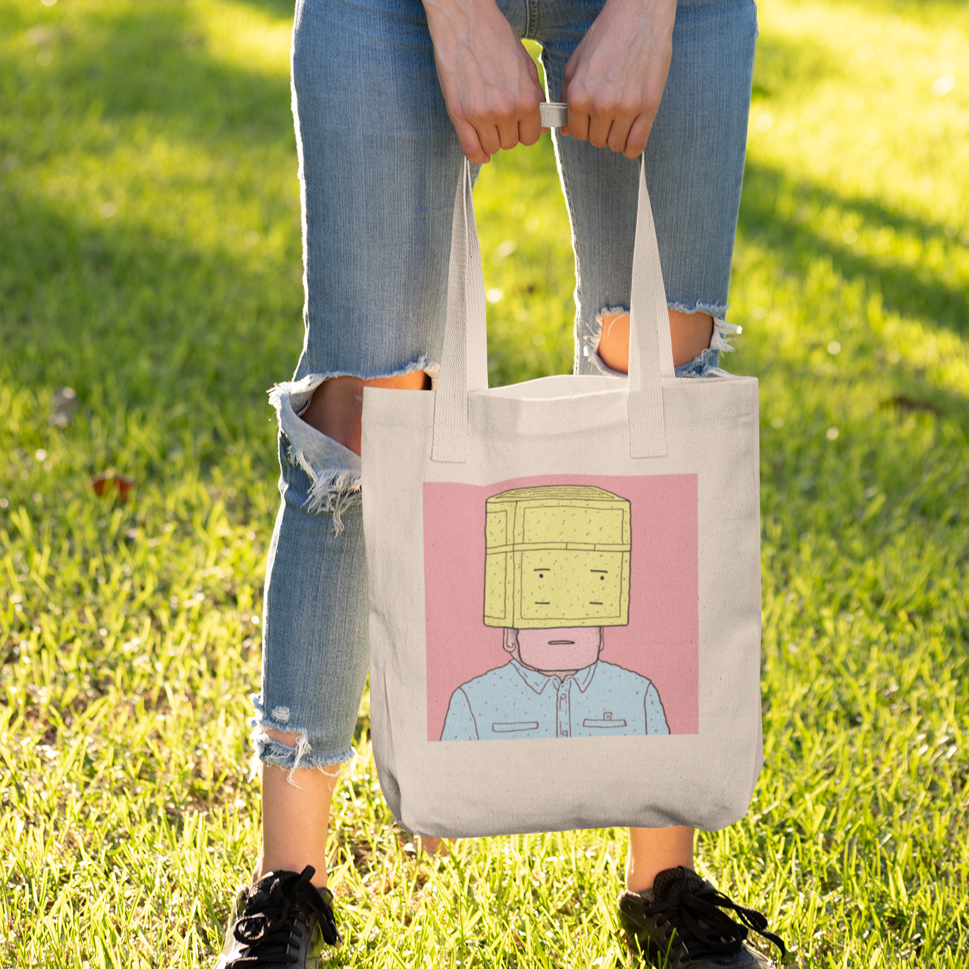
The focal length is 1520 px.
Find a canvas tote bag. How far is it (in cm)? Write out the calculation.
Pixel: (561, 580)
Edges: (469, 168), (570, 827)
Span in pixels = √((570 − 469)² + (827 − 168)²) = 667 px
Actual span ≈ 61.0 cm
Depth = focal length × actual span ÷ span in pixels = 1520 × 61.0 ÷ 667 = 139.0 cm
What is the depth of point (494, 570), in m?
1.383
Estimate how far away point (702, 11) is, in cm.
142.5
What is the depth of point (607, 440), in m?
1.373
